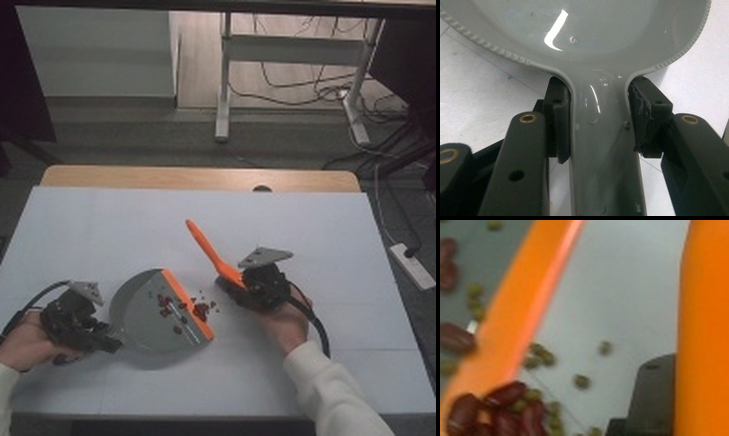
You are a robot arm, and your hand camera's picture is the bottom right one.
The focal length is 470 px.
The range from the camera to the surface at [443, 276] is 20.0cm.
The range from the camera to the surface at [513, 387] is 16.4cm.
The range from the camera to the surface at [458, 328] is 18.4cm.
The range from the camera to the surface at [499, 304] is 18.6cm.
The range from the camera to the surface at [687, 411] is 7.6cm.
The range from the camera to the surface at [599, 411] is 15.3cm.
